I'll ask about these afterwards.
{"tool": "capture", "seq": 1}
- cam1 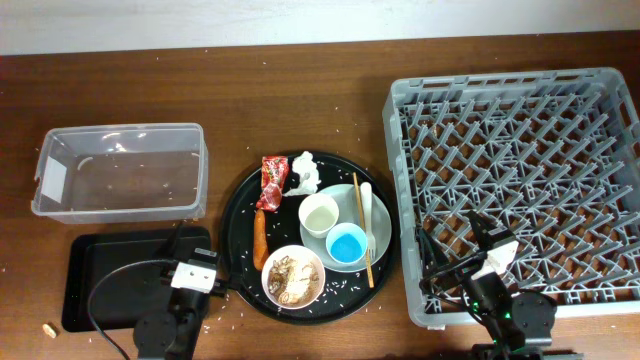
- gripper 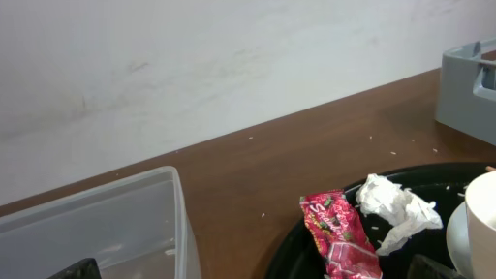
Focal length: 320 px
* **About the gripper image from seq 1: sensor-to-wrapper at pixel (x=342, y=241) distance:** 31 cm
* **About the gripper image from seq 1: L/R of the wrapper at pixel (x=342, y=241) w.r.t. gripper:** right
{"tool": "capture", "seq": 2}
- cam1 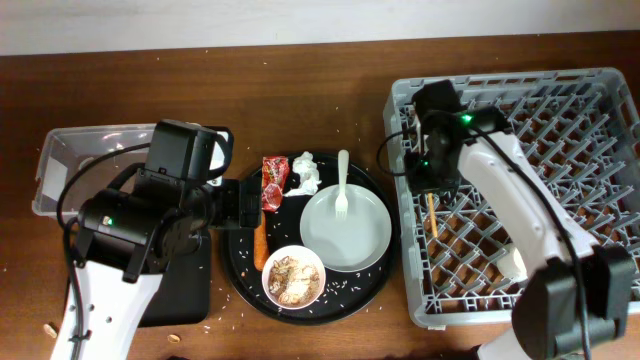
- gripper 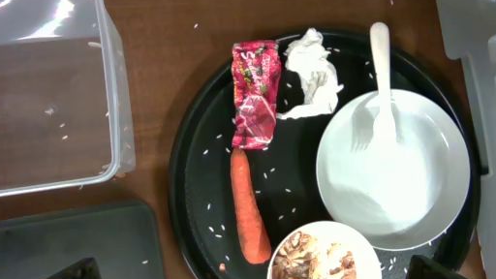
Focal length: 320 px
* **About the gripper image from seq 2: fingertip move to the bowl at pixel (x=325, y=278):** right by 8 cm, down by 19 cm, forward by 18 cm
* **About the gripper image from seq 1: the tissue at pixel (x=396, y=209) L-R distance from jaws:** right by 14 cm
